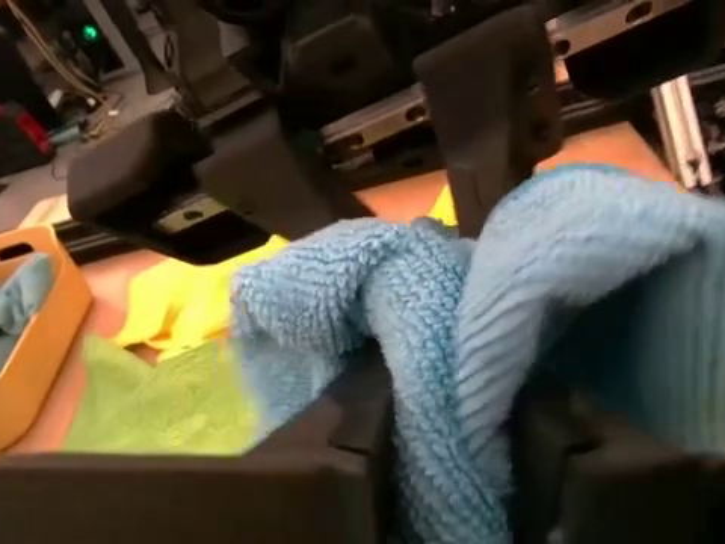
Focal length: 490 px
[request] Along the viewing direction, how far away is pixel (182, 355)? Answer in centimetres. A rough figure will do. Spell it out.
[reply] Thirty-six centimetres.
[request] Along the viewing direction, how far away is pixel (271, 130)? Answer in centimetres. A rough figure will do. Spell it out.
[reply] Thirteen centimetres.
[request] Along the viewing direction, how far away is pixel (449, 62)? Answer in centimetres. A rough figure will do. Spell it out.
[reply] Eleven centimetres.
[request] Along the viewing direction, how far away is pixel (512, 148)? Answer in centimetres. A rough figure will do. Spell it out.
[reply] Twelve centimetres.
